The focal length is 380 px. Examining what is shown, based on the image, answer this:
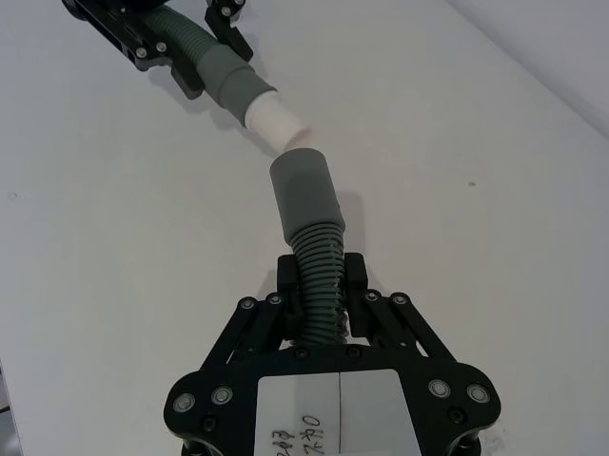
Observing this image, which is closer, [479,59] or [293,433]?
[293,433]

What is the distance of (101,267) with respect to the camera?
0.760ft

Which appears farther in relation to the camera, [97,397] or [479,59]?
[479,59]

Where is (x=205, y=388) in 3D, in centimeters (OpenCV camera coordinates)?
(-2.9, 4.7, 10.8)

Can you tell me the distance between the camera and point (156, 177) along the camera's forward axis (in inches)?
10.41

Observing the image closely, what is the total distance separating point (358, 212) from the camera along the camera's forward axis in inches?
10.14

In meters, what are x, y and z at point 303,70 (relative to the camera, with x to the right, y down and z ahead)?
(-0.003, -0.134, 0.316)

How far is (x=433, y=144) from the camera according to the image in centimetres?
28.6

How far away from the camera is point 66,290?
0.23 m

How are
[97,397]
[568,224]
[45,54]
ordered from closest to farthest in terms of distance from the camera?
[97,397]
[568,224]
[45,54]

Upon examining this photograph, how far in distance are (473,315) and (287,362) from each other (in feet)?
0.51

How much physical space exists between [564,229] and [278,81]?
0.24 m

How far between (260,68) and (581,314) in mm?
297

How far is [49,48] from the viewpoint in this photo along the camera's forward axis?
314mm

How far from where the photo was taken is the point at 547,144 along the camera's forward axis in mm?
293

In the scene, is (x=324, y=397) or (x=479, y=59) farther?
(x=479, y=59)

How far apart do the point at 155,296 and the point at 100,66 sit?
208mm

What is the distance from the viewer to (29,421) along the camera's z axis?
0.19 m

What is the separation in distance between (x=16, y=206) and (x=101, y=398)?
149 mm

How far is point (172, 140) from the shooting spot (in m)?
0.28

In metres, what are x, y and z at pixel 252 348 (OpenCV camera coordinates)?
(-0.019, 0.042, 0.130)

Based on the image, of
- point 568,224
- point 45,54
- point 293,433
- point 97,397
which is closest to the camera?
point 293,433

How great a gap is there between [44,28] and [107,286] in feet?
0.83
